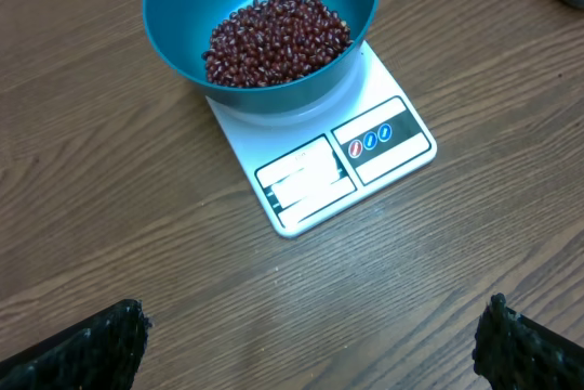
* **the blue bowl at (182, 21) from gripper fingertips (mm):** 277
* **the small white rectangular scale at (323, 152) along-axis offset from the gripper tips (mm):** 208
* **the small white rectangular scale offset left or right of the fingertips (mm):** 6 to the right
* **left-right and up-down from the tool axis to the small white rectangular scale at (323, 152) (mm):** 6 to the right, then 24 down
